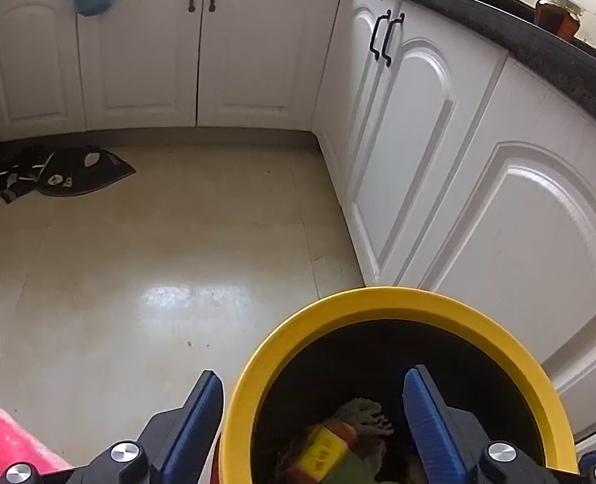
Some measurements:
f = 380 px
Distance (the bin at <246, 389>, the dark mat at <68, 173>) - 125 cm
depth reading for the pale tiled floor at <136, 240> - 100 cm
distant one of the yellow-labelled can at <323, 450>, the spot at <342, 324> - The yellow-labelled can at <323, 450>
straight-line distance the yellow-labelled can at <323, 450> to the pale tiled floor at <136, 240> - 84 cm
the dark mat at <68, 173> distance from lens - 114 cm
the spot at <26, 83> camera distance - 100 cm
